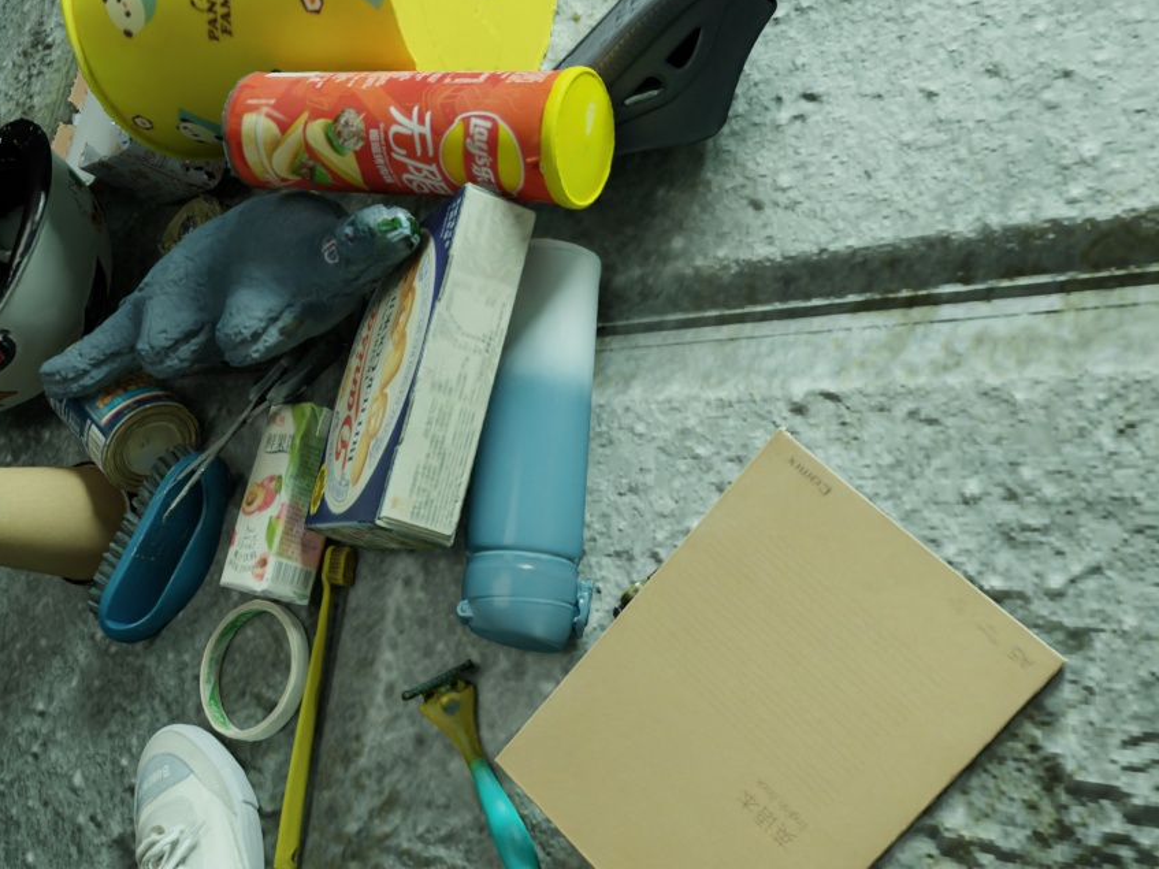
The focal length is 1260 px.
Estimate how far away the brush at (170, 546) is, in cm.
84.9
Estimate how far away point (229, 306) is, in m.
0.758
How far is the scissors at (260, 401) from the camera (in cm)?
80.1
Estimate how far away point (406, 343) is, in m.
0.680
